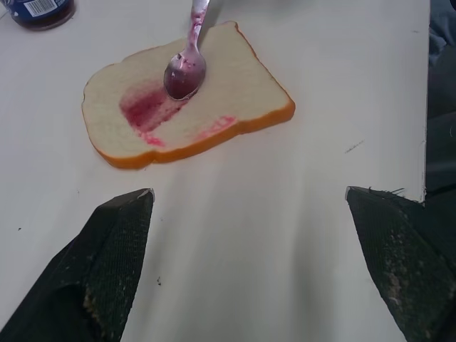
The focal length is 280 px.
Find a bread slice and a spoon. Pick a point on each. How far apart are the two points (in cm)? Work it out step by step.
Bread slice: pixel (138, 127), depth ≈ 18.6 cm
Spoon: pixel (186, 69), depth ≈ 19.1 cm
Offset in the image plane ≈ 5.1 cm
Depth offset = 19.1 - 18.6 = 0.5 cm
Total distance = sqrt(offset in the image plane^2 + depth offset^2) = sqrt(5.1^2 + 0.5^2) = 5.1 cm
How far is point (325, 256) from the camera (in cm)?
14.8
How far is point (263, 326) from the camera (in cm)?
13.5
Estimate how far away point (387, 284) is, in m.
0.077
